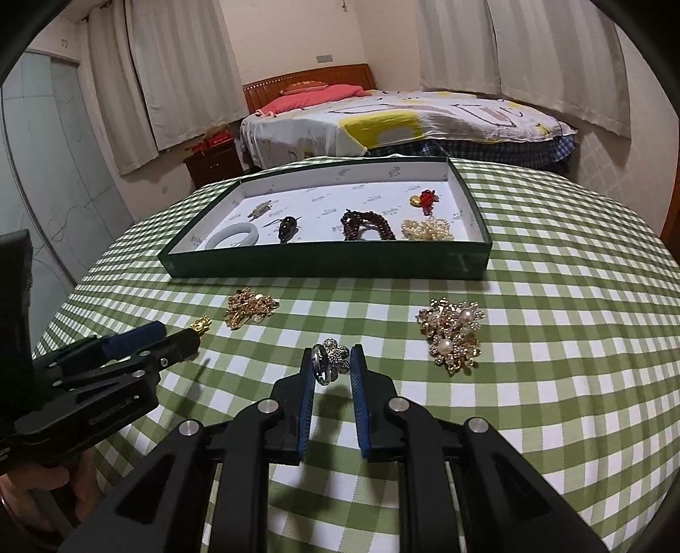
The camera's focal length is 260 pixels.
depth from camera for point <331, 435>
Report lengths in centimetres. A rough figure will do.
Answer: It's 12 cm away.
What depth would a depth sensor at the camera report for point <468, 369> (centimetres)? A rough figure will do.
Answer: Estimated at 13 cm.
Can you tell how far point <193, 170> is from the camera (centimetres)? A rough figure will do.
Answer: That's 178 cm.
